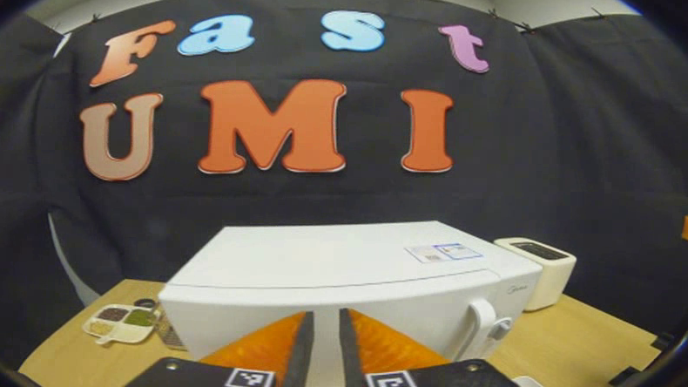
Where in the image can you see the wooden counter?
[571,339]

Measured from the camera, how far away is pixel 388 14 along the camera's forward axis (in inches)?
30.34

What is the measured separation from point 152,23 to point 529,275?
1.21 meters

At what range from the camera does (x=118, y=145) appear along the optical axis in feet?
2.04

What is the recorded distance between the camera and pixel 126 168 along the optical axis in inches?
24.99

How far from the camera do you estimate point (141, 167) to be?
2.116ft

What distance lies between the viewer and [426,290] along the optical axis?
213 mm

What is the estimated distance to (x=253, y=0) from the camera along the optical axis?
686 millimetres

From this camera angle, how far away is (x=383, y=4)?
0.77m

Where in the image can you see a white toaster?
(538, 268)

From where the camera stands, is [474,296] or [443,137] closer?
[474,296]

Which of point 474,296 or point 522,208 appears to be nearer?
point 474,296

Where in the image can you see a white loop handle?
(482, 325)

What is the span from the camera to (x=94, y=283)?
2.197ft

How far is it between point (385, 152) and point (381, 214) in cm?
19.8

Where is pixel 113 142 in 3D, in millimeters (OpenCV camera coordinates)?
(-691, -187, 619)

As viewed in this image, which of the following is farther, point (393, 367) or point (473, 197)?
point (473, 197)

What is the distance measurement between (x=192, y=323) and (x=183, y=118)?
669 mm

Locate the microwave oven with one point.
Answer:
(337, 278)

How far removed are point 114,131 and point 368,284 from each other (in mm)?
872

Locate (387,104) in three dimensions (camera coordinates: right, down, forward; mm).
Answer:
(130, -292, 761)
